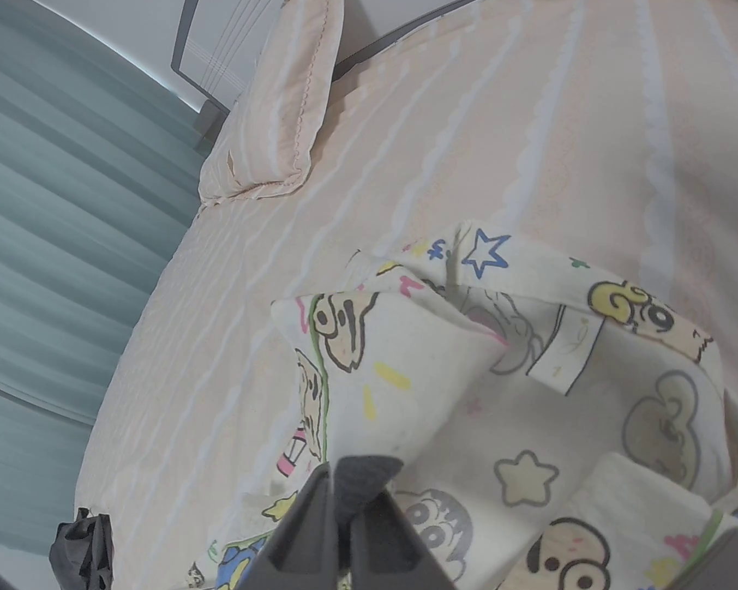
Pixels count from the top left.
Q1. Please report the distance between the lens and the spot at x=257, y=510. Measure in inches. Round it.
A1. 5 in.

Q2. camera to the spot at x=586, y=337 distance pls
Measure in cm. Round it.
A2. 8 cm.

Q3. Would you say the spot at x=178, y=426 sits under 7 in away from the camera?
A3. No.

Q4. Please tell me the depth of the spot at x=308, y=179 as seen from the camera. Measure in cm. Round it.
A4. 36 cm.

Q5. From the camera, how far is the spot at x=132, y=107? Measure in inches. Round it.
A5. 37 in.

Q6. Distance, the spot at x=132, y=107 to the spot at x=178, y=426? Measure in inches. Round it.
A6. 62 in.

